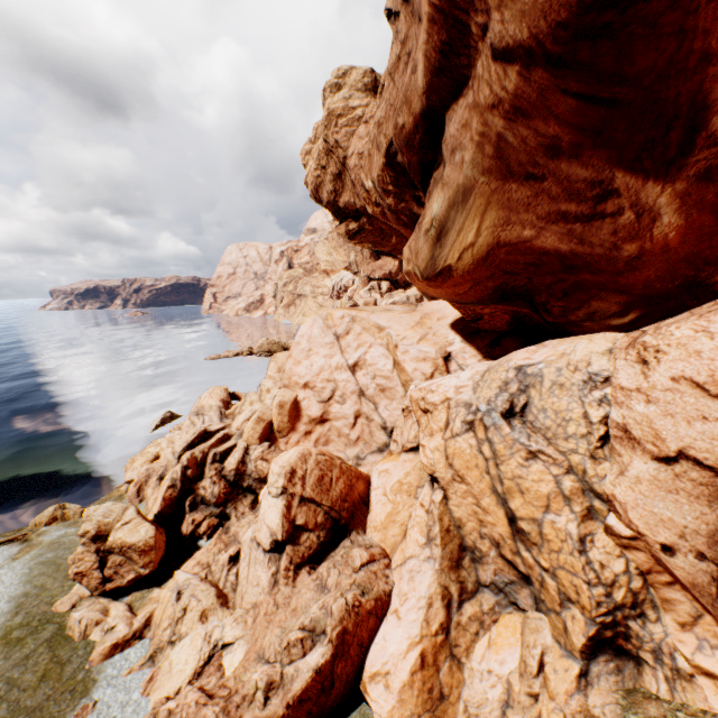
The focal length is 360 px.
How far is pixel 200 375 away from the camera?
49.6 metres

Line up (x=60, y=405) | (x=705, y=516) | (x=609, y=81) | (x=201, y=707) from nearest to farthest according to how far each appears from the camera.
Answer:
(x=609, y=81) < (x=705, y=516) < (x=201, y=707) < (x=60, y=405)

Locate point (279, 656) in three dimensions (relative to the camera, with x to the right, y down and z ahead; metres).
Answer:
(-2.18, 8.19, 9.88)

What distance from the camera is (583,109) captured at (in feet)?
22.0

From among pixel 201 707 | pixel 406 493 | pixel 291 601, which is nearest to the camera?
pixel 201 707

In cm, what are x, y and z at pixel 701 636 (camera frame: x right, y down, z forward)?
(714, 578, 748)

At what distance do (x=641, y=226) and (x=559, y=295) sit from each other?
246cm

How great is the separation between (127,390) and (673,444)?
5010 centimetres

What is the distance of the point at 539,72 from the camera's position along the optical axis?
659 cm

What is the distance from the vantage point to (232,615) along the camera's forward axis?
468 inches

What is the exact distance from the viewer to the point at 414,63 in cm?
914

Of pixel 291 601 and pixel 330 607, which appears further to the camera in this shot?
pixel 291 601

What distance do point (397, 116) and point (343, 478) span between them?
1222cm

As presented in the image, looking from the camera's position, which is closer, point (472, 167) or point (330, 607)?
point (472, 167)

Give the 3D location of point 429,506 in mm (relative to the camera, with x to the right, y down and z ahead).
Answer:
(2338, 4918, 11969)

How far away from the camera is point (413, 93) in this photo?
9531mm

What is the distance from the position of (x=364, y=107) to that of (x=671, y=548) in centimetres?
4752

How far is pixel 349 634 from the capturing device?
10.4 meters

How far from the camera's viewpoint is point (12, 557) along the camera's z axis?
16406 mm

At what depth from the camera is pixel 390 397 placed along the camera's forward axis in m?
16.5

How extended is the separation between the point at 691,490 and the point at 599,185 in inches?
249

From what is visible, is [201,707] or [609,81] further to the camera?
[201,707]

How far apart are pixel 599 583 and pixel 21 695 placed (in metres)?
16.3
